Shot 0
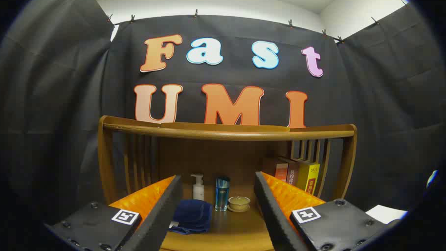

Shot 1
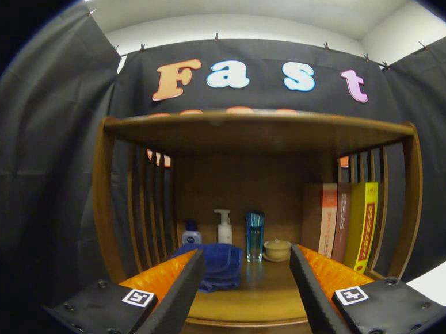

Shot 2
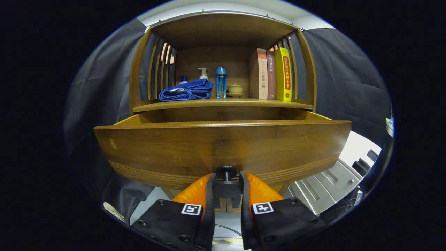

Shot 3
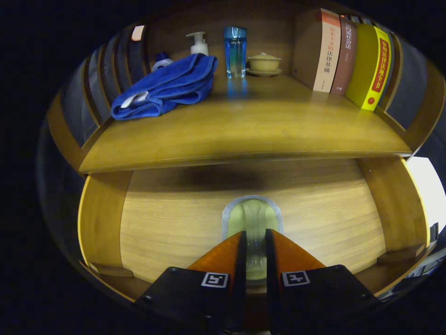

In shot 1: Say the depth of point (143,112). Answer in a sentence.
From where the picture was taken, point (143,112) is about 96.4 cm away.
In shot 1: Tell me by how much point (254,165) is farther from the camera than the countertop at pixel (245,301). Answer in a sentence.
Behind the countertop at pixel (245,301), at a greater camera distance, sits point (254,165), by 31.5 cm.
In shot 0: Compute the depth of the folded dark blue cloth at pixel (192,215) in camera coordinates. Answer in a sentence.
The folded dark blue cloth at pixel (192,215) is at a depth of 43.8 cm.
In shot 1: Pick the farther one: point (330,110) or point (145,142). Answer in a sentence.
Of point (330,110) and point (145,142), the one farther from the camera is point (330,110).
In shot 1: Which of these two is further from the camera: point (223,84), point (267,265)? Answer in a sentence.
For point (223,84) versus point (267,265), the deeper object is point (223,84).
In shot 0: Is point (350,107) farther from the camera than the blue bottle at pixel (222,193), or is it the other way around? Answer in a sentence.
Checking point (350,107) against the blue bottle at pixel (222,193), the farther from the camera turns out to be point (350,107).
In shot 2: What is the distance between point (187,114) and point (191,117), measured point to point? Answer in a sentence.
Point (187,114) and point (191,117) are 1.9 cm apart.
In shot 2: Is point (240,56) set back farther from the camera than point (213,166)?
yes
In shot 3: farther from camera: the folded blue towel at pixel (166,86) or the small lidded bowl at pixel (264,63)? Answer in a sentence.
For the folded blue towel at pixel (166,86) versus the small lidded bowl at pixel (264,63), the deeper object is the small lidded bowl.
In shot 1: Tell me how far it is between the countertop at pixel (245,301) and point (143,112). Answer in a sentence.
The countertop at pixel (245,301) and point (143,112) are 107.0 cm apart.
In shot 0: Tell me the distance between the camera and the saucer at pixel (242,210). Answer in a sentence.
The distance between the lens and the saucer at pixel (242,210) is 55.5 cm.
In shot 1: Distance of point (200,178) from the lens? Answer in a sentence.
The distance between the lens and point (200,178) is 62.2 cm.
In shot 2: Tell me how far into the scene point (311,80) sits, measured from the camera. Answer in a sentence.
The camera's distance to point (311,80) comes out to 24.0 cm.
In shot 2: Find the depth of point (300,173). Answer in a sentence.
The range from the camera to point (300,173) is 16.0 cm.
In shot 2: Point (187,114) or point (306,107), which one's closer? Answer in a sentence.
Of point (187,114) and point (306,107), the one nearer the lens is point (306,107).
